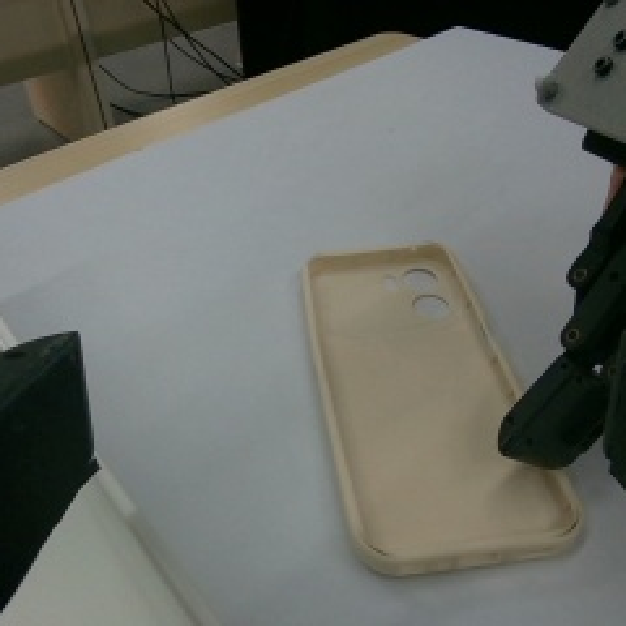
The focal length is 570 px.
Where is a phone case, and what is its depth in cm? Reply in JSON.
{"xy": [449, 507], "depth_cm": 20.8}
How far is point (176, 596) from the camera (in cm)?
18.8
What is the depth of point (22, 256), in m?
0.330
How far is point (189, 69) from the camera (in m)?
2.018
